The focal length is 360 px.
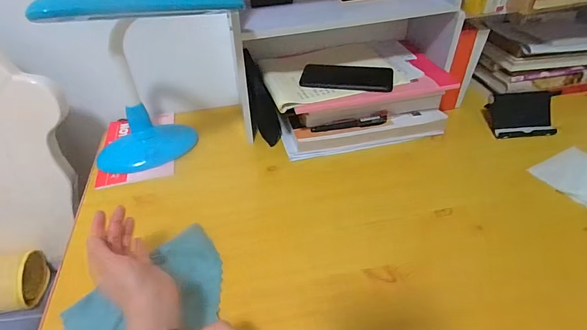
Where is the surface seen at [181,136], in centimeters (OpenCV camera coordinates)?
(-22.3, -5.6, 68.3)

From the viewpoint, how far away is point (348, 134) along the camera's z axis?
2.225 feet

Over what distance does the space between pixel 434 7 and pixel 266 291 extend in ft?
1.793

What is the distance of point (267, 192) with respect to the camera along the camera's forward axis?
1.986 ft

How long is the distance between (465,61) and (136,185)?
25.15 inches

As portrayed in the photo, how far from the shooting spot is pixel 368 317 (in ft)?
1.452

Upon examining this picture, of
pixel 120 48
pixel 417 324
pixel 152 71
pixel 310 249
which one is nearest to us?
pixel 417 324

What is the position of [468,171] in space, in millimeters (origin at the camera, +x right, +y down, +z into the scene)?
(297, 10, 641)

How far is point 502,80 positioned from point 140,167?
0.741 m

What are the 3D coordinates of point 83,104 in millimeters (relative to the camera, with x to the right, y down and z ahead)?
(-564, -161, 900)

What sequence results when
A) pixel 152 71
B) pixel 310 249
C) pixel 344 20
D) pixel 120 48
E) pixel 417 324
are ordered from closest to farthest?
pixel 417 324 → pixel 310 249 → pixel 120 48 → pixel 344 20 → pixel 152 71

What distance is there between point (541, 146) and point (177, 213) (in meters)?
0.660

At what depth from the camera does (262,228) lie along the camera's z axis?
0.547 meters

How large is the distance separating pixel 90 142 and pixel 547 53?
37.91 inches

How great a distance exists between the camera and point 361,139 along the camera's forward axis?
0.679m

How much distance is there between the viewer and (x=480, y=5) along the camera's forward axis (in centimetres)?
59.6

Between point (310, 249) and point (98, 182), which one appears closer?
point (310, 249)

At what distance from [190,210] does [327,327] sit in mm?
269

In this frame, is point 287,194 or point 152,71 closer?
point 287,194

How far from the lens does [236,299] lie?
460 millimetres

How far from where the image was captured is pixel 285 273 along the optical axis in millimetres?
492

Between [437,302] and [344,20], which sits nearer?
[437,302]

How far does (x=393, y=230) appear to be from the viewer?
54.3 cm
